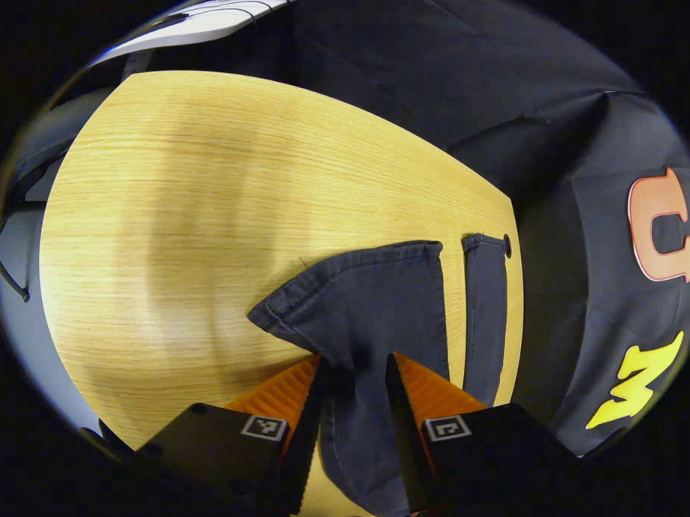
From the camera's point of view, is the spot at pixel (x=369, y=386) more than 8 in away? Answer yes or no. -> no
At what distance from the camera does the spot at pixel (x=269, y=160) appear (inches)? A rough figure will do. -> about 5 in
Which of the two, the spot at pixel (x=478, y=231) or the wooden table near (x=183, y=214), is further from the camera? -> the spot at pixel (x=478, y=231)
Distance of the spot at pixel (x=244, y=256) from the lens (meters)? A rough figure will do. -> about 0.11 m
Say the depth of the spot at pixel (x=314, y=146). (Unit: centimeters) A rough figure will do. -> about 15 cm
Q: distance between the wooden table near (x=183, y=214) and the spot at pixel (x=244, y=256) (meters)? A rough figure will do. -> about 0.04 m
